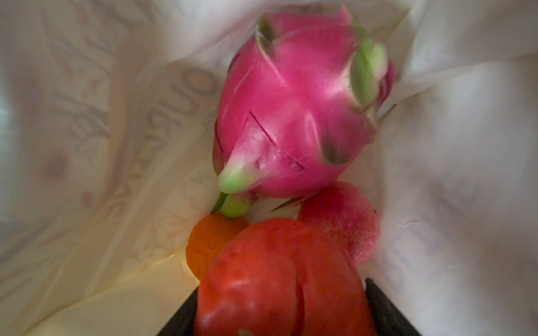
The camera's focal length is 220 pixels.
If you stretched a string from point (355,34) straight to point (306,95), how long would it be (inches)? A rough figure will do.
1 inch

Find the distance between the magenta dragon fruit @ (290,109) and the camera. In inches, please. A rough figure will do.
3 inches

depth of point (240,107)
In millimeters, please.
91 millimeters

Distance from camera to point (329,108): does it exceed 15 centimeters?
no

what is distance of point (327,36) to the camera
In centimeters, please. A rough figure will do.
8 centimeters

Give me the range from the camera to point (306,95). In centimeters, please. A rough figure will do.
8 centimeters

